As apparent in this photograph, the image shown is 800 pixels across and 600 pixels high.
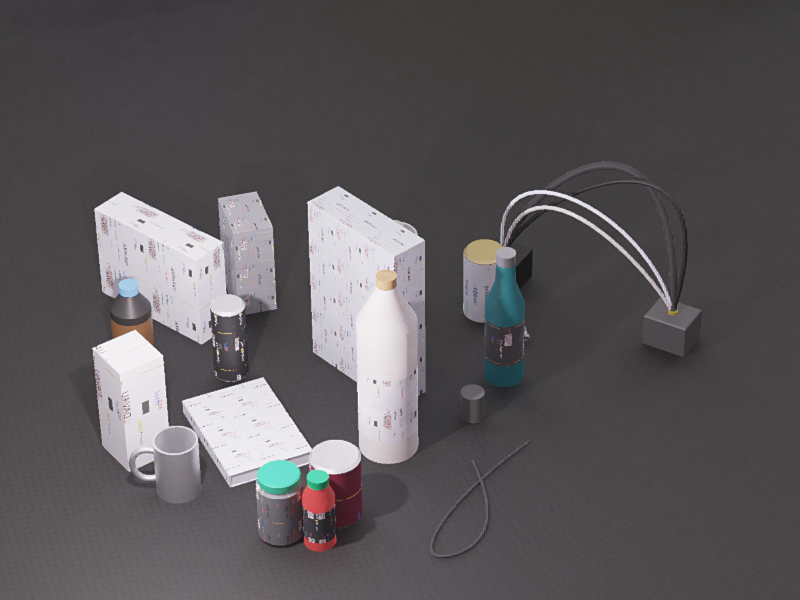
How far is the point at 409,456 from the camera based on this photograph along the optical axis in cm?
384.3

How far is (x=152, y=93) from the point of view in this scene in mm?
4664

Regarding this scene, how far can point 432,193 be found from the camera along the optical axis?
440.1 centimetres

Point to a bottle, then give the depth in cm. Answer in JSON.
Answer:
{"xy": [504, 324], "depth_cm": 390.6}

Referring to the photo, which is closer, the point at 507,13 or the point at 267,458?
the point at 267,458

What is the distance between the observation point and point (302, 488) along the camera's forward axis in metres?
3.660

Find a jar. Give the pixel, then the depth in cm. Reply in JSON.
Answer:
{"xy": [279, 503], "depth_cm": 363.8}

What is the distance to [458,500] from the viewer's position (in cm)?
376.1

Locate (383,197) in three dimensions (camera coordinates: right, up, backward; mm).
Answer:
(-28, 173, -4392)

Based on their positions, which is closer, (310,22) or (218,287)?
(218,287)

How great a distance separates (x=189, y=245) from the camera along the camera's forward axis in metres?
4.003

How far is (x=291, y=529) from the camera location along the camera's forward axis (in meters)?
3.672

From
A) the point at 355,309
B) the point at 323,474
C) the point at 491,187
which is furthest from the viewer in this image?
the point at 491,187

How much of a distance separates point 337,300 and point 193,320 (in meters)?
0.258

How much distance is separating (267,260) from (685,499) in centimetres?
78.0

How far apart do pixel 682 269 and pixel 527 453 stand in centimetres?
39.2

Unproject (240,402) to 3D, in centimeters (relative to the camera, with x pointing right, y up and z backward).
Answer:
(-24.0, -15.4, -391.8)

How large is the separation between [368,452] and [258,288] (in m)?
0.404

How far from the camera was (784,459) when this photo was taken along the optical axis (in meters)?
3.834
